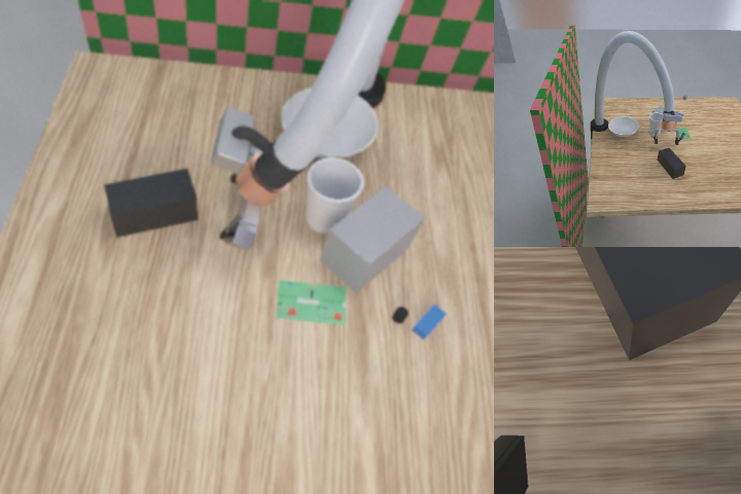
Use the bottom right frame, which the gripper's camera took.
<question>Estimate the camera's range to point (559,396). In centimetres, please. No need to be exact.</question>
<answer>16 cm</answer>
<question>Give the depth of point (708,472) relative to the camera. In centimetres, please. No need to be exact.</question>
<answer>15 cm</answer>
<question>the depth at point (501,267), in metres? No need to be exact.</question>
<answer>0.17 m</answer>
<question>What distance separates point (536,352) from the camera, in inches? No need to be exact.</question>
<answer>6 in</answer>
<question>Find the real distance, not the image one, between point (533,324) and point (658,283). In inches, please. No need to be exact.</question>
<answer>3 in</answer>
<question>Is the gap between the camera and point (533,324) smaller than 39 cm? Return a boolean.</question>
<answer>true</answer>
